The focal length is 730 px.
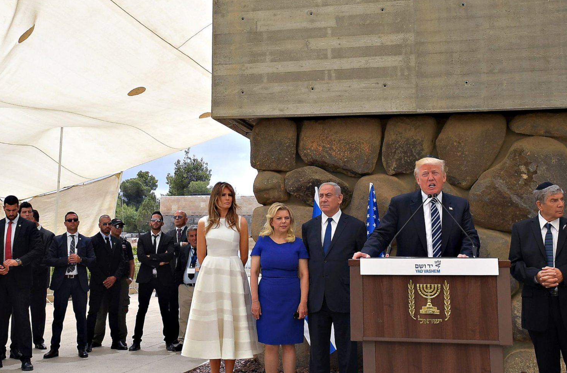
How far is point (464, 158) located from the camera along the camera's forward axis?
223 inches

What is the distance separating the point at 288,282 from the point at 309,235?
36cm

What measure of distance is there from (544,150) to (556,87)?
18.3 inches

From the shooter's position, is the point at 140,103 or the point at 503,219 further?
the point at 140,103

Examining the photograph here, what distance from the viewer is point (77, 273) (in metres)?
7.79

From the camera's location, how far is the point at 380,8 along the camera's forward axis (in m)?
5.71

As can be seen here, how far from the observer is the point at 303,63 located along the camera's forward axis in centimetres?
578

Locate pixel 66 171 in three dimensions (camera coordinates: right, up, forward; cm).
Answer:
(-473, 32, 1560)

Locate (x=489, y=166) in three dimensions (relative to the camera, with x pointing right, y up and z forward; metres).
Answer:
(1.54, 0.16, 5.68)

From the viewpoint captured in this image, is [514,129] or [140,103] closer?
[514,129]

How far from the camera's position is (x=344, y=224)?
4976mm

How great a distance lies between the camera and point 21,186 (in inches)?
635

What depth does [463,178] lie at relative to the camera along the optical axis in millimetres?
5686

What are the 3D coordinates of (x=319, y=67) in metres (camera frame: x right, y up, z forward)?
(0.28, 0.94, 5.76)

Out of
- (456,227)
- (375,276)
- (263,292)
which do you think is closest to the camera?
(375,276)

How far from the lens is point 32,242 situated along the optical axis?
267 inches

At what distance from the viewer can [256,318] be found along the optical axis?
5.00m

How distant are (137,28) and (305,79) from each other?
156 inches

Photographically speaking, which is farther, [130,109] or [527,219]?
[130,109]

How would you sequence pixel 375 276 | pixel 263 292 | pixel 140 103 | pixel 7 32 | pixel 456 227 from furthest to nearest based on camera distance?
pixel 140 103 > pixel 7 32 > pixel 263 292 > pixel 456 227 > pixel 375 276

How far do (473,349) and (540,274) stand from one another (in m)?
1.06

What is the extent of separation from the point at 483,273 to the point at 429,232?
2.96 ft

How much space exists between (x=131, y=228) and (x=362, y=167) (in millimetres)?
59940
